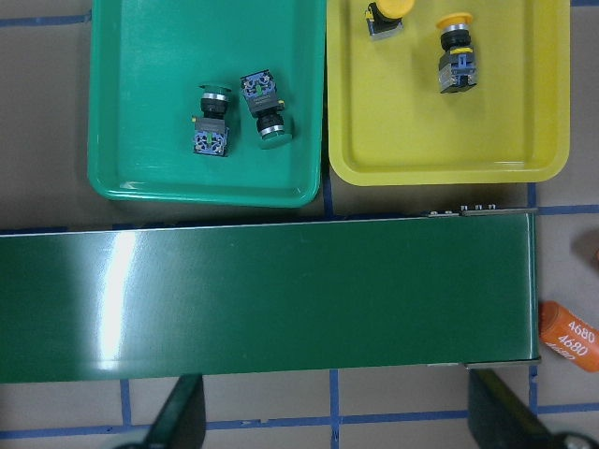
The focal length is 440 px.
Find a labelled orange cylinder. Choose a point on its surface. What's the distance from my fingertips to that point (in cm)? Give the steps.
Where the fingertips would meet: pixel (333, 381), depth ~ 16.0 cm
Labelled orange cylinder: pixel (566, 334), depth ~ 48.0 cm
Forward = object depth - fingertip depth = 48.0 - 16.0 = 32.0 cm
Right of the fingertips ~ 28.2 cm
Down from the fingertips ~ 6.4 cm
Distance = sqrt(forward**2 + right**2 + down**2) = sqrt(32.0**2 + 28.2**2 + 6.4**2) = 43.1 cm
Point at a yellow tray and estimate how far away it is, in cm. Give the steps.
Pixel: (398, 133)
Edges: (328, 92), (569, 92)
Size in the image = 569 - 328 = 241 px
True size ~ 26.0 cm
Depth = focal length * true size / size in the image = 440 * 26.0 / 241 = 47.5 cm
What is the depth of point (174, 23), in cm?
48.4
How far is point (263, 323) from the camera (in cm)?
43.9
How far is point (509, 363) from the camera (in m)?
0.440
